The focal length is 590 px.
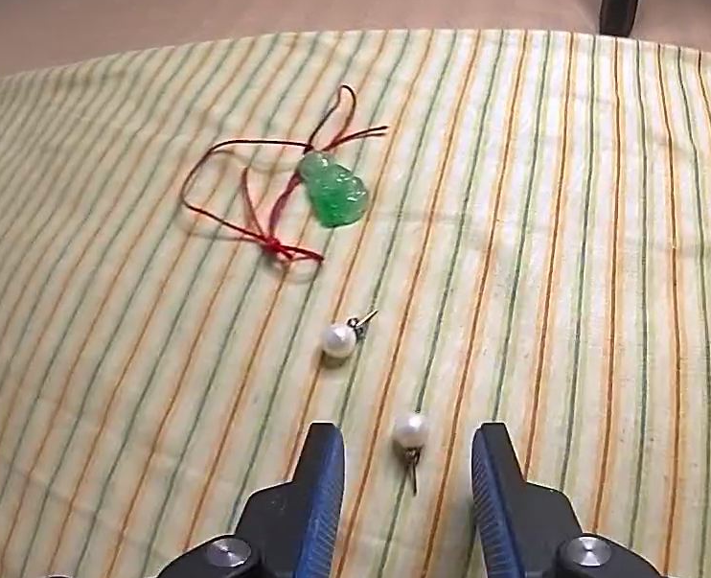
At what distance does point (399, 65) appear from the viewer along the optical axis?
21.7cm

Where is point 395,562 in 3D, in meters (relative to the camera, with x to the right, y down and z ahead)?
(0.008, 0.062, 0.123)

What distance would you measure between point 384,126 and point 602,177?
76 mm

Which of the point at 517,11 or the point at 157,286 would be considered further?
the point at 517,11

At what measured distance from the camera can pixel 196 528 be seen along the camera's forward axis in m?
0.133

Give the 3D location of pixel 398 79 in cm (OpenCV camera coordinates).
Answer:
(1.5, -7.9, 21.1)

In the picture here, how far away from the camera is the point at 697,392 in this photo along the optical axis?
0.132 m

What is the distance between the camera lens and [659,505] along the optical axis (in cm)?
11.9

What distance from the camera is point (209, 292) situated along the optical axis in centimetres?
17.1

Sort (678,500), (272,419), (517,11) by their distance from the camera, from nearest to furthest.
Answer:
(678,500) → (272,419) → (517,11)

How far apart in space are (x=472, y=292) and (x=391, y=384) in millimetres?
35

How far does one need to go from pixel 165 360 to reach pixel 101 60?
0.172 meters

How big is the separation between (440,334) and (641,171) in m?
0.090

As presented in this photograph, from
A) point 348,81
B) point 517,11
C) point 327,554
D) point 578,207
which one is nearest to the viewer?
point 327,554

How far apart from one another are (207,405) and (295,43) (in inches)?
6.21

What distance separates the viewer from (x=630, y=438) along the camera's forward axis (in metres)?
0.129

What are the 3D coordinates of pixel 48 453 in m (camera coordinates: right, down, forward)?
(-0.089, 0.047, 0.149)

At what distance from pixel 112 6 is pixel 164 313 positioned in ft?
0.743

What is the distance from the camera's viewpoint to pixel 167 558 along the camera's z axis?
129 mm

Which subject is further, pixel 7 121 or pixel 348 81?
pixel 7 121

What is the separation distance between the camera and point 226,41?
243 mm

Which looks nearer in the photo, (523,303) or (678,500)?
(678,500)

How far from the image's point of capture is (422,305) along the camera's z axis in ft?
0.521
